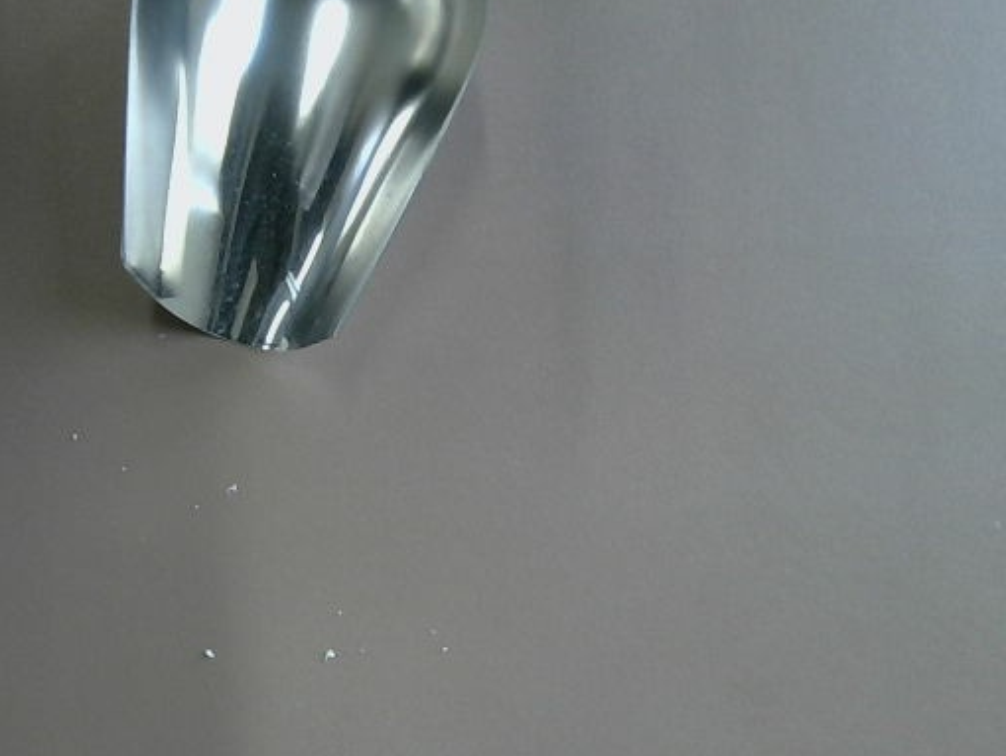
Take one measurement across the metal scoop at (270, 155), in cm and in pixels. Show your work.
Physical span ~ 9.0 cm
Edges: (127, 151), (429, 160)
Span in pixels = sqrt((429 - 127)**2 + (160 - 151)**2) = 302 px
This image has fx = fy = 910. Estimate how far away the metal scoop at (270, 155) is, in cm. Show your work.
Depth = focal length * physical span / span in pixels = 910 * 9.0 / 302 = 27.1 cm
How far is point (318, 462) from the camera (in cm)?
29.6
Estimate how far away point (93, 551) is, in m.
0.30
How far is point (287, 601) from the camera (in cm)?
29.9
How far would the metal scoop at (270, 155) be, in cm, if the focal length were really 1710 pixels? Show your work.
Depth = focal length * physical span / span in pixels = 1710 * 9.0 / 302 = 51.0 cm
